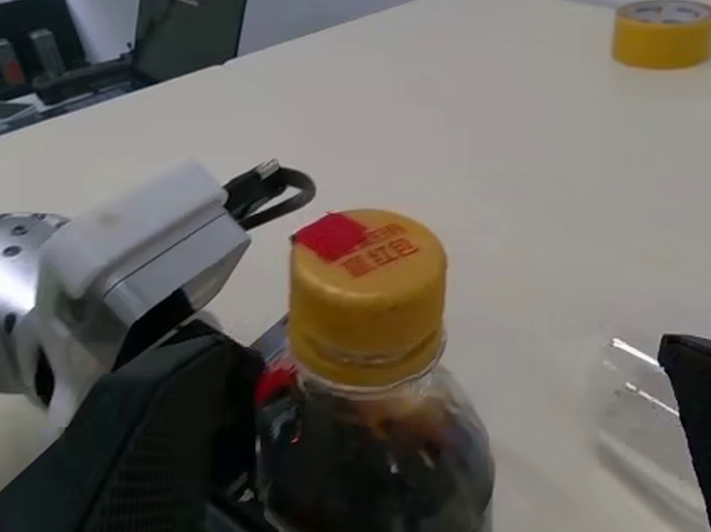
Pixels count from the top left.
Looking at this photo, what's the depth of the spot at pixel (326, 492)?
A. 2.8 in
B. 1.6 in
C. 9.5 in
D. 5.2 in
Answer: D. 5.2 in
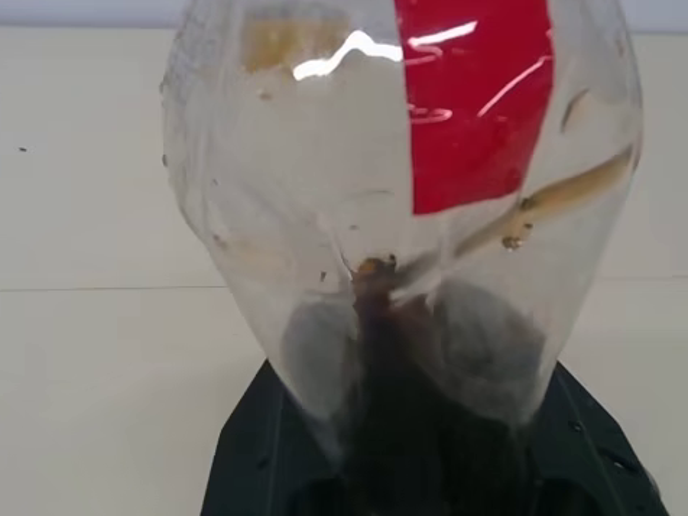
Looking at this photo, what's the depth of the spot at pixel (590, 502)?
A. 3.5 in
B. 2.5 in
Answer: B. 2.5 in
